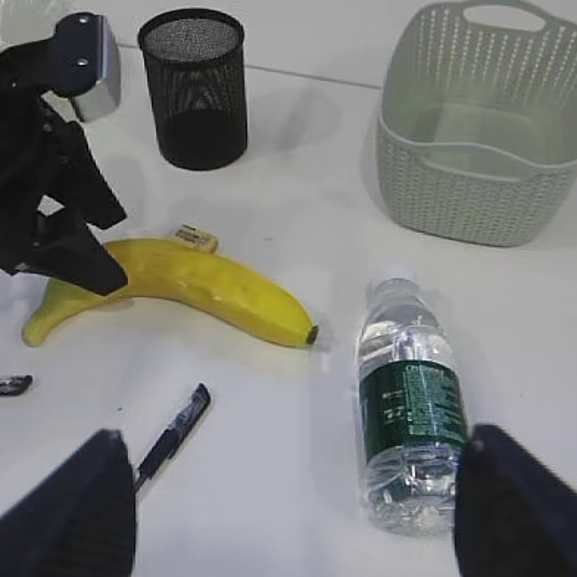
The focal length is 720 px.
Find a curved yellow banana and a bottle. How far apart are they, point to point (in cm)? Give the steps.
Curved yellow banana: at (172, 271), depth ≈ 49.5 cm
Bottle: at (408, 389), depth ≈ 40.4 cm
Gap across the image ≈ 16.3 cm
Depth gap = 49.5 − 40.4 = 9.1 cm
Straight-line distance = √(gap across the image² + depth gap²) = √(16.3² + 9.1²) = 18.7 cm
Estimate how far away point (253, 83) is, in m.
0.71
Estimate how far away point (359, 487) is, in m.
0.43
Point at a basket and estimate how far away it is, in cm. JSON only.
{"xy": [487, 121], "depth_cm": 66.1}
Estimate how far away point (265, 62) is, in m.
0.73
